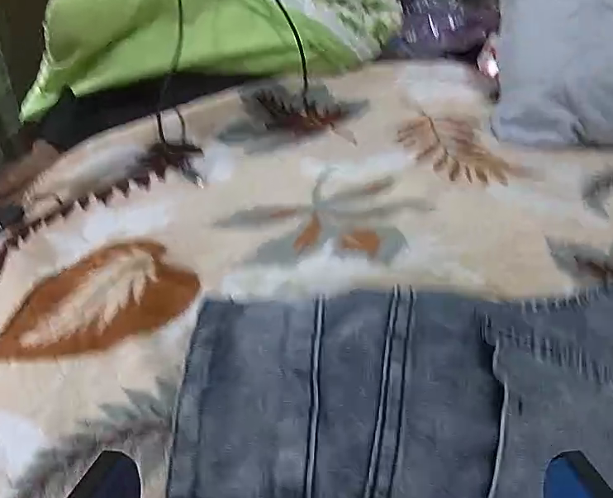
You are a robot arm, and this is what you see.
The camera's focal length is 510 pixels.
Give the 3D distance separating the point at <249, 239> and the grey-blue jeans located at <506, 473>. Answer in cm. 26.5 centimeters
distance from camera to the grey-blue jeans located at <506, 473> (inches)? 7.5 inches
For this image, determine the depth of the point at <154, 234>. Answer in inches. 15.7 inches
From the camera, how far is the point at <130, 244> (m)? 0.382 meters
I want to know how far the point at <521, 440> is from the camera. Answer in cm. 19.9 centimeters
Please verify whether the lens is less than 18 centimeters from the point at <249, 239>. nope
